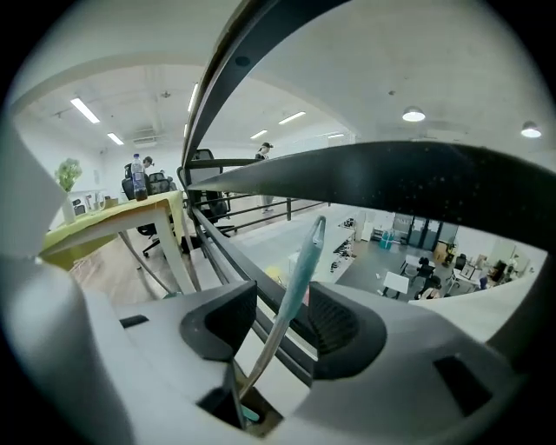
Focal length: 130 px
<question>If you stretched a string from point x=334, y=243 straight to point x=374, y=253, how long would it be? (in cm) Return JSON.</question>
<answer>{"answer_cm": 311.9}</answer>
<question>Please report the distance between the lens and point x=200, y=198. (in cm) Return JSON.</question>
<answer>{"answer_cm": 131.2}</answer>
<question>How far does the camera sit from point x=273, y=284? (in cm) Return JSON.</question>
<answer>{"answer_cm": 19.5}</answer>
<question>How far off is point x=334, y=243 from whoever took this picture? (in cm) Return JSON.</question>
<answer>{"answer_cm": 334.1}</answer>
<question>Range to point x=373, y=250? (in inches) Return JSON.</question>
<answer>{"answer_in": 199.0}</answer>
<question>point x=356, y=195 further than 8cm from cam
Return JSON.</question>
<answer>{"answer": false}</answer>
